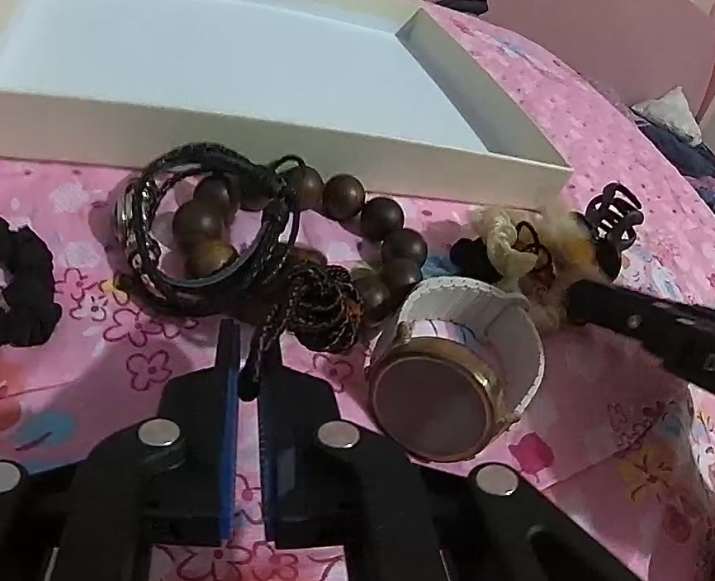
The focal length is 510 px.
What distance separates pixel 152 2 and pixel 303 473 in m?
0.357

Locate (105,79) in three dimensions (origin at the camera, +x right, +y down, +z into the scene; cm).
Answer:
(-13.0, -10.9, 22.7)

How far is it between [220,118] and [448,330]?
0.406 feet

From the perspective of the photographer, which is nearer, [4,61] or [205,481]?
[205,481]

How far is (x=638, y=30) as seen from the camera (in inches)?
58.09

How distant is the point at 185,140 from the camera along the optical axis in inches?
7.47

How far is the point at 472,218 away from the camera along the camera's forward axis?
0.269 metres

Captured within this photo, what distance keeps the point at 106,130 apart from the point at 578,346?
23.0cm

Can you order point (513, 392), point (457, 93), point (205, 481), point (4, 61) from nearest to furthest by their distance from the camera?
point (205, 481) → point (513, 392) → point (4, 61) → point (457, 93)

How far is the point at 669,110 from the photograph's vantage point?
1604 millimetres

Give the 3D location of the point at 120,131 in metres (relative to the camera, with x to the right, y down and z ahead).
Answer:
(-0.092, -0.061, 0.177)

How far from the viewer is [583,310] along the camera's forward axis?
221 millimetres

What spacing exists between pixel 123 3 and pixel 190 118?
7.83 inches

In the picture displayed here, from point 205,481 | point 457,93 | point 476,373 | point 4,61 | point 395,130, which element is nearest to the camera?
point 205,481

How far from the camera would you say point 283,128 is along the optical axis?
0.653 ft

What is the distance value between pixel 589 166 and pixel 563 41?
1.239 metres

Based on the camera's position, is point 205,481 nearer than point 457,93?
Yes

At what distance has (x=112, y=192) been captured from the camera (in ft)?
0.598

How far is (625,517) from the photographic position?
0.172 m

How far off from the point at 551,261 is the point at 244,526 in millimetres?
172

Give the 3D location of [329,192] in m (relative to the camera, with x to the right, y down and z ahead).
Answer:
(-0.012, -0.042, 0.217)

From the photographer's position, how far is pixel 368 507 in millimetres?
69

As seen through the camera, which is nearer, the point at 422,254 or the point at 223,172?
the point at 223,172
